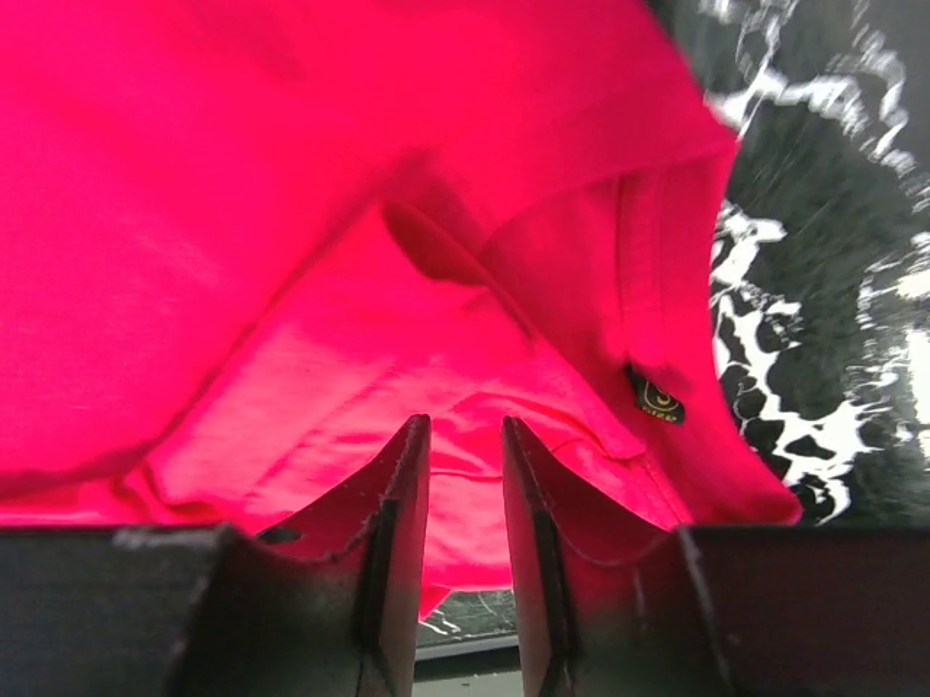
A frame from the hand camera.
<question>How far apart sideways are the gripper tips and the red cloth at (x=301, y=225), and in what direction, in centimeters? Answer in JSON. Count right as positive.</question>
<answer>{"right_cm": -4.4}</answer>
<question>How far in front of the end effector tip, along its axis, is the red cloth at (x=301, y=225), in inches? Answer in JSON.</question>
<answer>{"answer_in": 1.7}</answer>
